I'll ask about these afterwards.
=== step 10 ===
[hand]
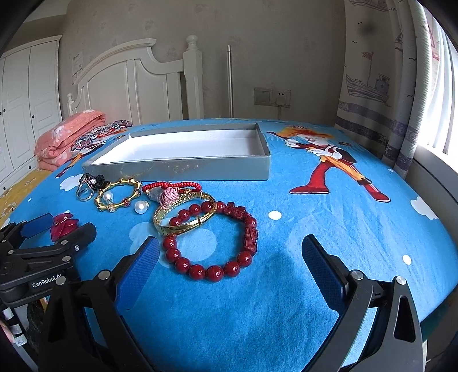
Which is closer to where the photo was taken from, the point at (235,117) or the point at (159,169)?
The point at (159,169) is nearer the lens.

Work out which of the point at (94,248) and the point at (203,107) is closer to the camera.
the point at (94,248)

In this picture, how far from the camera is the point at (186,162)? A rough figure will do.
It's 0.21 meters away.

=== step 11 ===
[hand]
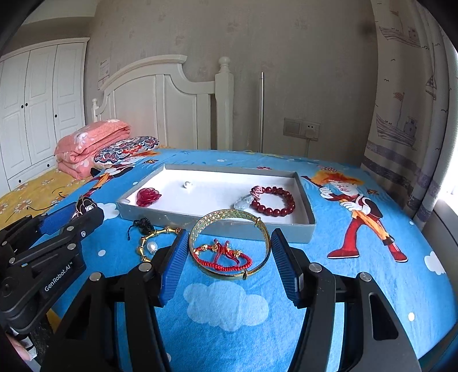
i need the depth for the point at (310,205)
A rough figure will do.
Close to 0.23 meters.

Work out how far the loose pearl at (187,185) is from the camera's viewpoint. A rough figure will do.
0.34 meters from the camera.

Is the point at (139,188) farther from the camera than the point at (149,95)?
no

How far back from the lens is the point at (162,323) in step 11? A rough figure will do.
It's roughly 0.12 meters from the lens.

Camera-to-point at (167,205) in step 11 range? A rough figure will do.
Maybe 0.29 meters.

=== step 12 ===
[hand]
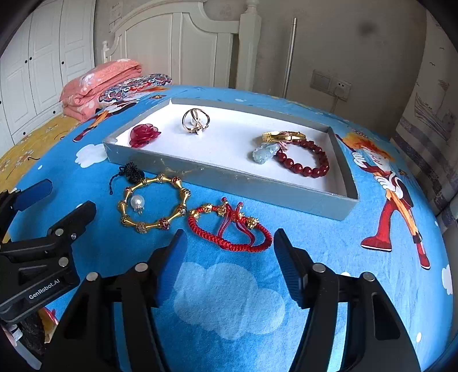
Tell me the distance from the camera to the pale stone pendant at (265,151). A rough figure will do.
Close to 0.20 meters.

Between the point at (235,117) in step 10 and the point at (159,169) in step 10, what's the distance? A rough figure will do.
roughly 0.74 meters

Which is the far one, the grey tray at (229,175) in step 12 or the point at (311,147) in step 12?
the point at (311,147) in step 12

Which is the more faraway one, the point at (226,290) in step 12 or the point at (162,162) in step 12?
The point at (162,162) in step 12 is further away.

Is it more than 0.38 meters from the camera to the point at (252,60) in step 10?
yes

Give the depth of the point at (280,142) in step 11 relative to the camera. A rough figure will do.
It's about 0.85 meters away.

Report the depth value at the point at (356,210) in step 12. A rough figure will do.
The depth is 0.17 meters.

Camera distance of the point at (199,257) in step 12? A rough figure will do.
I'd say 0.12 meters.

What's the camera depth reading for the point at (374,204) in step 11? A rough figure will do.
0.28 meters from the camera.

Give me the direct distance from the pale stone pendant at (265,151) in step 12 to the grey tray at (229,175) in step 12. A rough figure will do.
About 0.07 meters, straight-line.

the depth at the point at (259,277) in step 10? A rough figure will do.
0.11 meters, roughly.

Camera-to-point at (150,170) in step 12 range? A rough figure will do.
0.18 meters, roughly.

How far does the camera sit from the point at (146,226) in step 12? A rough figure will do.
0.13 meters or so.

